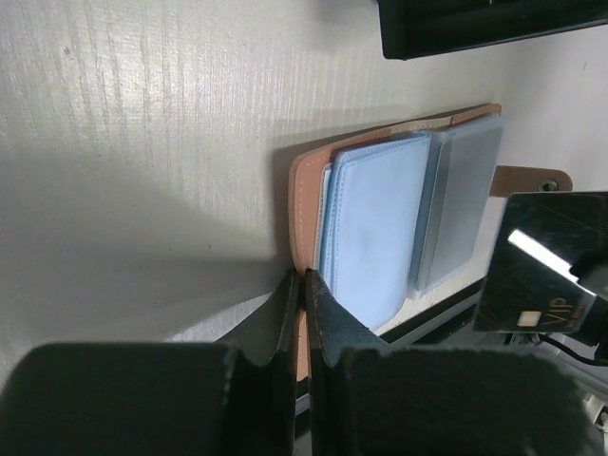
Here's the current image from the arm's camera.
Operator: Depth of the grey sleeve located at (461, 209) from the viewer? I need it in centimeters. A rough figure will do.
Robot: 20
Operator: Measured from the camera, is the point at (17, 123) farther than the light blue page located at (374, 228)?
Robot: no
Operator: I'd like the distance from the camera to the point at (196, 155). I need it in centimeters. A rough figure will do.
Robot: 11
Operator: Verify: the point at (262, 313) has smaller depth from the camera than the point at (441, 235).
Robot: yes
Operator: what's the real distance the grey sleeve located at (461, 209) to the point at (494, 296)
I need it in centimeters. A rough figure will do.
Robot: 5
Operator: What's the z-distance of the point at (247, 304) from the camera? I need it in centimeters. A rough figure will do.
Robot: 14
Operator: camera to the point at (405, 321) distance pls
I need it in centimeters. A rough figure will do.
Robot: 24
